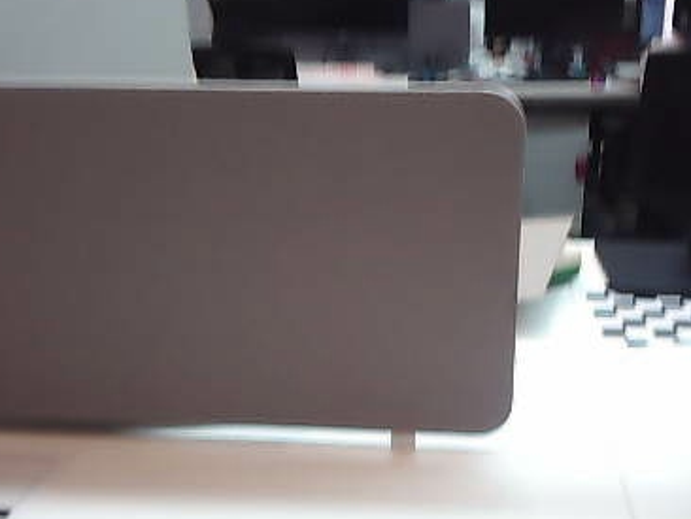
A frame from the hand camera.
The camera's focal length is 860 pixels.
Which one is farther, camera-wise: the spot at (588,74) or the spot at (170,387)? the spot at (588,74)
Say which is nearer to the lens: the spot at (457,176) or the spot at (286,12). the spot at (457,176)
Can you see whether the spot at (359,38) or the spot at (101,355) is farther from the camera? the spot at (359,38)
How much distance separates the camera from the spot at (91,265)? A rough figure will do. 776 mm
What's the 3D distance the spot at (91,265) to the spot at (286,12)? A rough figure will do. 3660 mm
I'm wondering how far the spot at (588,74) is from the spot at (170,387). A rough figure will do. 3615 mm
Distance of the spot at (457,176) relative to the spot at (101,355)? A rough figure will do. 371 mm
